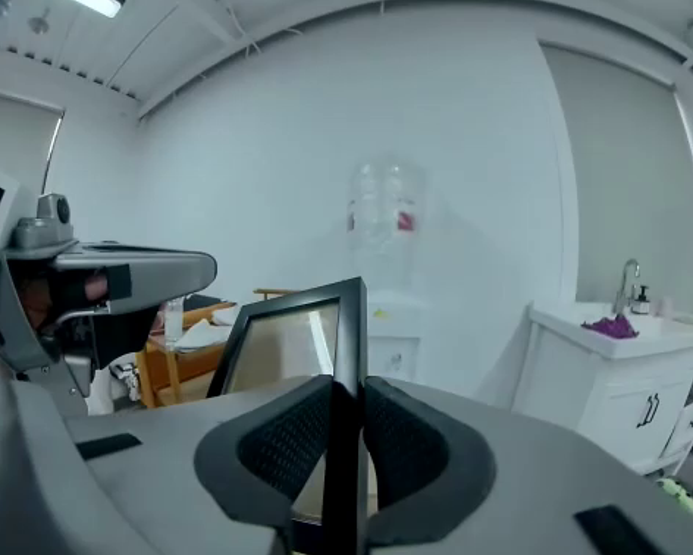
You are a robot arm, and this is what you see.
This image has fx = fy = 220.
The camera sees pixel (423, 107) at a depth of 95.4 cm.
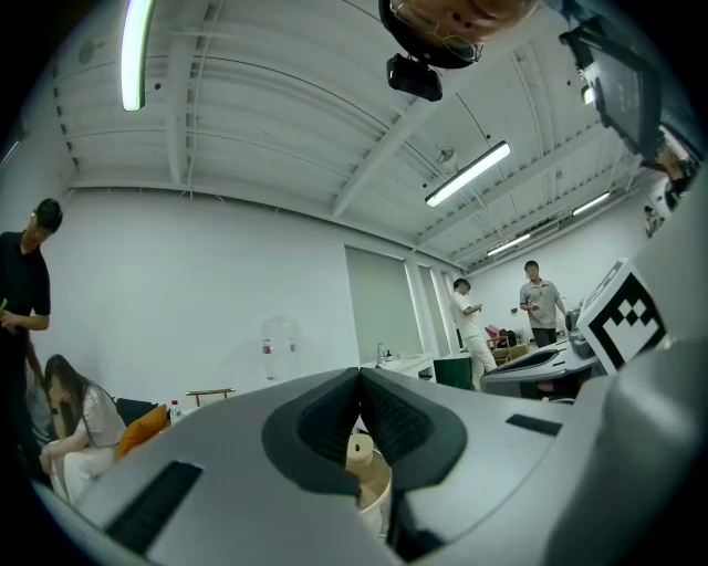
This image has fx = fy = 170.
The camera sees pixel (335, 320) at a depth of 187.4 cm.
